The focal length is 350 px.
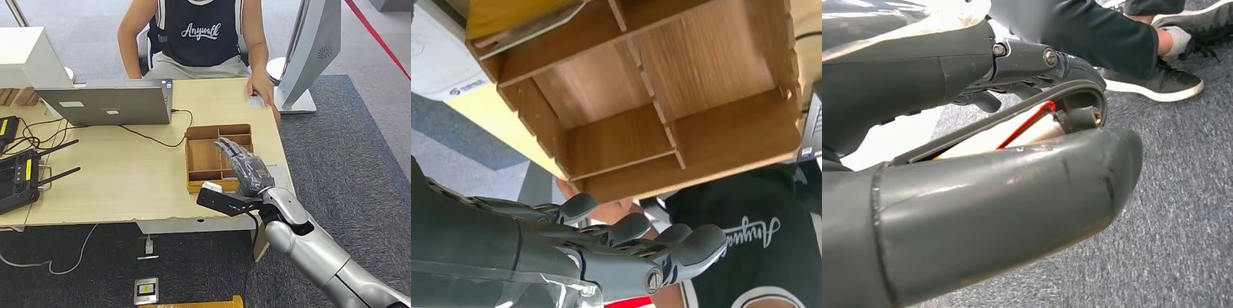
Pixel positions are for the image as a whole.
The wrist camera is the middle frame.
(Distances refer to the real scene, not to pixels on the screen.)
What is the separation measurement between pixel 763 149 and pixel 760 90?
53 mm

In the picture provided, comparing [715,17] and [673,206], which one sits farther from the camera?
[673,206]

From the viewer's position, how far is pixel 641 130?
284 mm

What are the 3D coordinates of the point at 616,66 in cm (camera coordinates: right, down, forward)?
(0.0, -6.9, 27.3)

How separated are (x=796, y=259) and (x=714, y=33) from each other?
716 mm

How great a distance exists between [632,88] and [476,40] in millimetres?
122

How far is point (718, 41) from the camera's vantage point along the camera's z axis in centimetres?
25.8

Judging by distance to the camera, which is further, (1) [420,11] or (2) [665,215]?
(2) [665,215]

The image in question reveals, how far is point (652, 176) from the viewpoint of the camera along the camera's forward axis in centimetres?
29.1

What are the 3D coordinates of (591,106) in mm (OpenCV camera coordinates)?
(-21, -41, 298)

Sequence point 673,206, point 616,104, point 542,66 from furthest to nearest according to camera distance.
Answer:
point 673,206 → point 616,104 → point 542,66

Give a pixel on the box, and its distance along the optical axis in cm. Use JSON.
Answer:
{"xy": [670, 83], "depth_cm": 28.2}

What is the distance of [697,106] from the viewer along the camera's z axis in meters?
0.29

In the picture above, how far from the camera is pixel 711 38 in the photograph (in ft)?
0.84

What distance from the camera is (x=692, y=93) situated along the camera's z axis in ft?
0.94

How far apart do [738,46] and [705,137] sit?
0.247ft

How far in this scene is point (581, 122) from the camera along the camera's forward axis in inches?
12.18

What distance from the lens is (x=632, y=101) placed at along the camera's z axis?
0.29m
